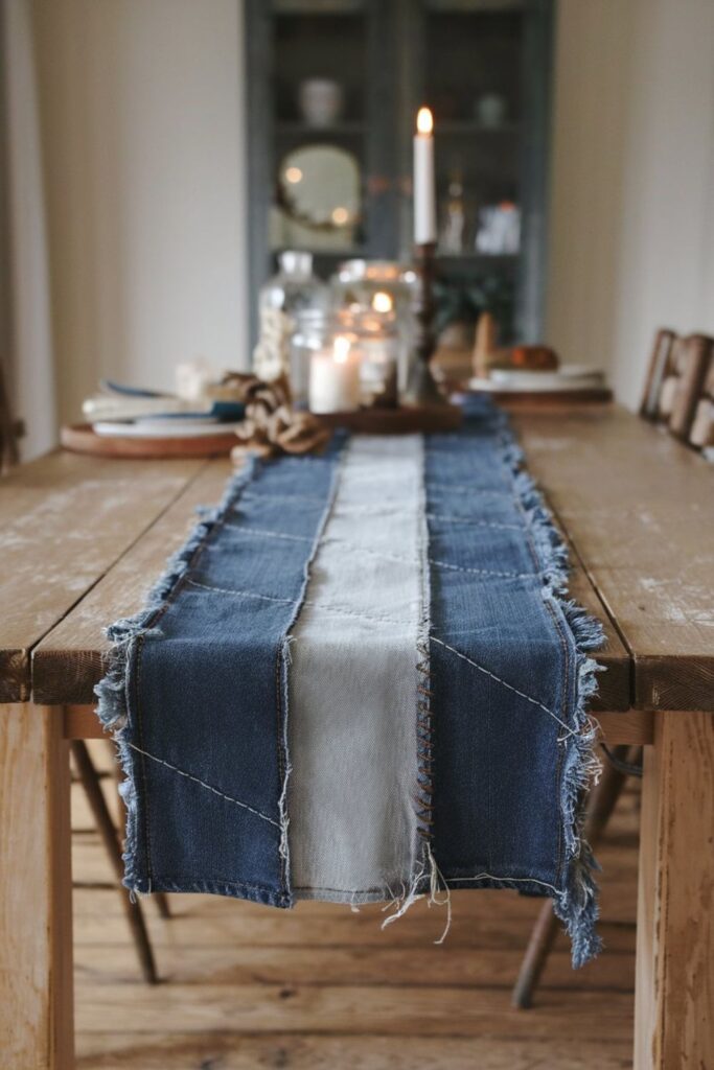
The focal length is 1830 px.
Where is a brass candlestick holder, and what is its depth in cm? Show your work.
Pixel: (425, 331)
Edges: (422, 402), (425, 241)
Apparent size = √((425 − 422)² + (402 − 241)²) = 161 px
Physical size ≈ 23.1 cm
Distance = focal length × physical size / apparent size = 1830 × 23.1 / 161 = 262.6 cm
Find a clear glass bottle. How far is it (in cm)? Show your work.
Pixel: (285, 310)
Edges: (262, 377), (305, 253)
Apparent size = √((305 − 262)² + (377 − 253)²) = 131 px
Physical size ≈ 20.5 cm
Distance = focal length × physical size / apparent size = 1830 × 20.5 / 131 = 286.4 cm
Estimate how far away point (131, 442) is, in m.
2.399
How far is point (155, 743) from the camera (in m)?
1.640
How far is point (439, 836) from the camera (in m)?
1.651
